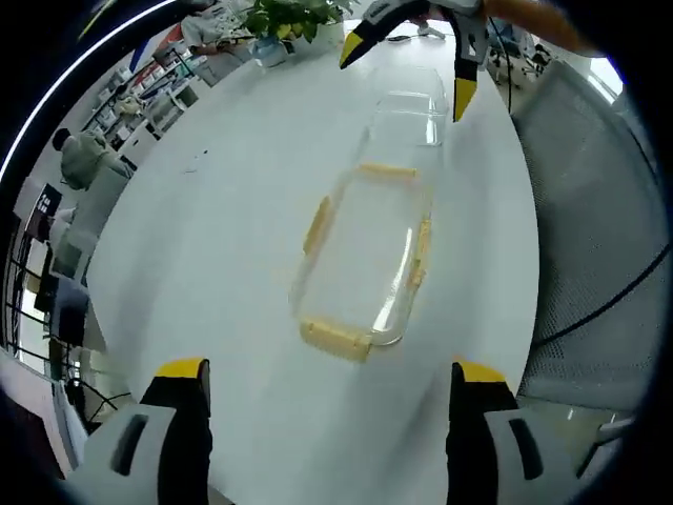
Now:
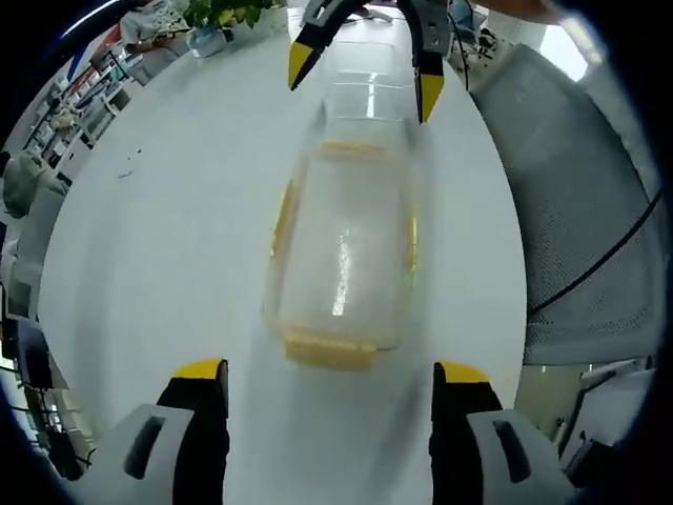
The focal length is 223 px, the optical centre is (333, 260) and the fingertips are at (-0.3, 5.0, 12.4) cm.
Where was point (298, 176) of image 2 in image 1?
[334, 194]
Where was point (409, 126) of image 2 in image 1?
[444, 150]
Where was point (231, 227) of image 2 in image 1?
[275, 228]
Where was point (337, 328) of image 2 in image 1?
[344, 321]
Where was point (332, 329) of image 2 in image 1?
[341, 320]
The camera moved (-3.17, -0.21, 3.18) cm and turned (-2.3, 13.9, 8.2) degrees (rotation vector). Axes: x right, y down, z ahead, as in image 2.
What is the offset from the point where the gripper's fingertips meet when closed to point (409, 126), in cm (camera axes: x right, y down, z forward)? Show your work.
Match in image 1: (444, 150)
Lens distortion: too large to triangulate
Depth ≈ 21.8 cm
Right of the camera ≈ 9.0 cm
Down from the camera ≈ -15.8 cm
Offset = (right, down, depth) − fingertips = (9.0, -15.8, 21.8) − (-0.3, 5.0, 12.4) = (9.3, -20.8, 9.4) cm
Is that point where the fingertips would close? no
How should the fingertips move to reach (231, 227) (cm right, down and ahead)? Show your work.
Match in image 1: (275, 228)
Lens distortion: too large to triangulate
Depth ≈ 18.8 cm
Right of the camera ≈ -9.3 cm
Down from the camera ≈ -3.0 cm
Offset = (right, down, depth) − fingertips = (-9.3, -3.0, 18.8) − (-0.3, 5.0, 12.4) = (-9.0, -8.0, 6.4) cm
Is that point where the fingertips would close? no
